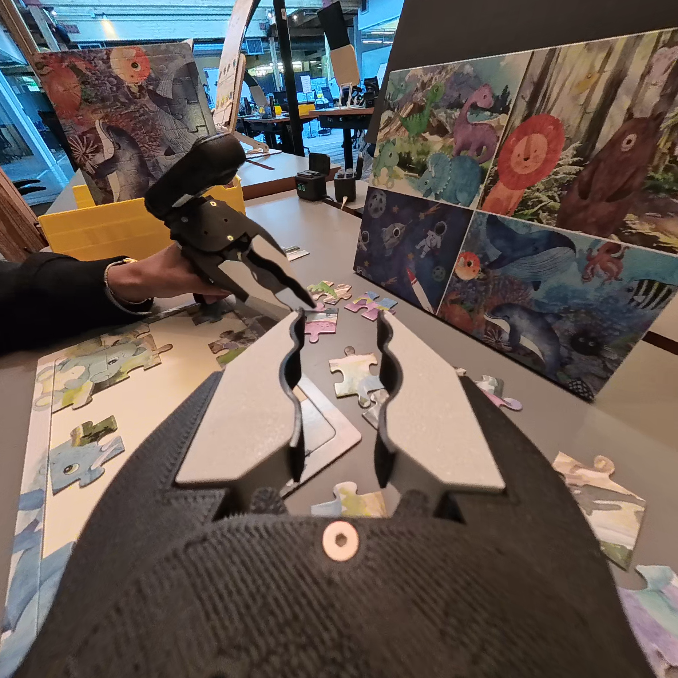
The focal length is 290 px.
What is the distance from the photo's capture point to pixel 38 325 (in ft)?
1.09

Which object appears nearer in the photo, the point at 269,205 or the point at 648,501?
the point at 648,501

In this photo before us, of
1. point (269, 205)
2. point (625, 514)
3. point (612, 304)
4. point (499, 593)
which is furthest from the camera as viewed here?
point (269, 205)

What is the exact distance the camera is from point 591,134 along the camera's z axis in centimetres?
19.7

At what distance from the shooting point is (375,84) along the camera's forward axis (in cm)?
292.4

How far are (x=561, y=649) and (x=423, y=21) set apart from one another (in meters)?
0.48

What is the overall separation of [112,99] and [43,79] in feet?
0.27

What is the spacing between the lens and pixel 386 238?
359 mm

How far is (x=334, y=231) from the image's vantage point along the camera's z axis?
21.65 inches

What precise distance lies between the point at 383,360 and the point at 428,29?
40.3 cm

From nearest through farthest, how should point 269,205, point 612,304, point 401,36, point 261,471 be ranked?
point 261,471 < point 612,304 < point 401,36 < point 269,205

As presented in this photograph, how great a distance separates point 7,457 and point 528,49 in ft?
1.68

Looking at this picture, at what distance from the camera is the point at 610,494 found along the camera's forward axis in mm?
176

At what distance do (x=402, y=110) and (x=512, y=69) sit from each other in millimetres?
113

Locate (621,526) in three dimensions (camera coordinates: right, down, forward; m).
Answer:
(0.159, 0.106, 0.163)

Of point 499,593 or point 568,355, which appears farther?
point 568,355

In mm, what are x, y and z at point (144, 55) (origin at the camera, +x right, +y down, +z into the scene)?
(-297, -433, 451)

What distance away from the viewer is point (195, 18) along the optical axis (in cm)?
473.2

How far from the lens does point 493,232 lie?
10.19 inches

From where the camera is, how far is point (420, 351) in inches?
4.03

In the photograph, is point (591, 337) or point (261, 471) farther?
point (591, 337)

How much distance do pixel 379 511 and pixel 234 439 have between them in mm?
145

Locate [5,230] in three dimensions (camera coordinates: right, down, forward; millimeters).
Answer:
(-1553, -503, 1385)
